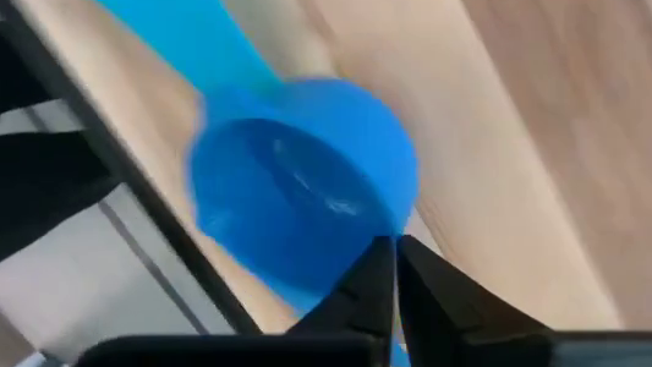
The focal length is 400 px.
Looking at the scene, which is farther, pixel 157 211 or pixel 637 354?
pixel 157 211

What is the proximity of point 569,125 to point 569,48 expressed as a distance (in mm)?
26

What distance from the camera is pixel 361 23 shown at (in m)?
0.149

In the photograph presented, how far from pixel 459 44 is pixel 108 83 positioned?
187mm

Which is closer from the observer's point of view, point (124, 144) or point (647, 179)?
point (647, 179)

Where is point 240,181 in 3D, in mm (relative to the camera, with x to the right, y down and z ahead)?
(-32, -1, 155)

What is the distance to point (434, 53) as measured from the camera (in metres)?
0.141

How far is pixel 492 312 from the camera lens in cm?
6.1

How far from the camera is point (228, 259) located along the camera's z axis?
0.242 metres

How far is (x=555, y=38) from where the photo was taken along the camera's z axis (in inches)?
4.81

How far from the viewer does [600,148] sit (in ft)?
0.424

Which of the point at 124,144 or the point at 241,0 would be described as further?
the point at 124,144

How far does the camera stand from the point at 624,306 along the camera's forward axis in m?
0.147

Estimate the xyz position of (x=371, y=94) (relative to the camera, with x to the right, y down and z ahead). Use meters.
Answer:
(0.018, -0.035, 0.157)

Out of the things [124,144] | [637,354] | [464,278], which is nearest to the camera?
[637,354]

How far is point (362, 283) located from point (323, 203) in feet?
0.293

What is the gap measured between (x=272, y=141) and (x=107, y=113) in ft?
0.434

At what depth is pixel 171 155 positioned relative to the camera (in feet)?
0.743

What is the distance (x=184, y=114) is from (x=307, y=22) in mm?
88

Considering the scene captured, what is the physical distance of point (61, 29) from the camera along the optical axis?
22.3cm

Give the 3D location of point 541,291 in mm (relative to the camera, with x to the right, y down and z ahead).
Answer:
(92, 46, 161)

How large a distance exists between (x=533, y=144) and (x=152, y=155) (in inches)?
7.82

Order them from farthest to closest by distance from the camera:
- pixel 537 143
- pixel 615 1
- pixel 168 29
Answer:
pixel 168 29, pixel 537 143, pixel 615 1
